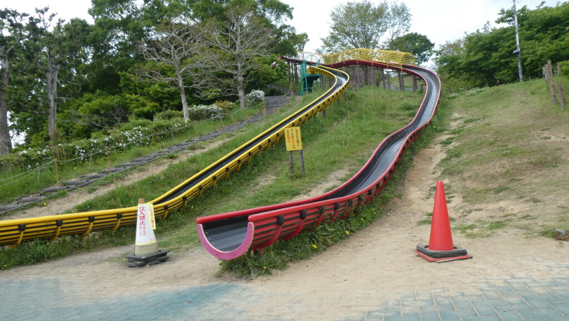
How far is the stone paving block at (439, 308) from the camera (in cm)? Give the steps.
Opposite edges: (419, 308), (454, 308)
True size ≈ 32.6 cm
Apparent size = 454 - 419 = 35 px
Focal length ≈ 360 px
Depth = focal length × true size / apparent size = 360 × 32.6 / 35 = 335.3 cm
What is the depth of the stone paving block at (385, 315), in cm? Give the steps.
Opposite edges: (367, 316), (402, 316)
True size ≈ 32.9 cm
Apparent size = 402 - 367 = 35 px
Depth = focal length × true size / apparent size = 360 × 32.9 / 35 = 338.4 cm
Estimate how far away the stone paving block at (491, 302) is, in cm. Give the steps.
Opposite edges: (473, 302), (505, 301)
True size ≈ 30.2 cm
Apparent size = √((505 - 473)² + (302 - 301)²) = 32 px
Depth = focal length × true size / apparent size = 360 × 30.2 / 32 = 339.8 cm
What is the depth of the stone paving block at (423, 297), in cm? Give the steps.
Opposite edges: (414, 296), (432, 296)
True size ≈ 18.2 cm
Apparent size = 432 - 414 = 18 px
Depth = focal length × true size / apparent size = 360 × 18.2 / 18 = 364.0 cm
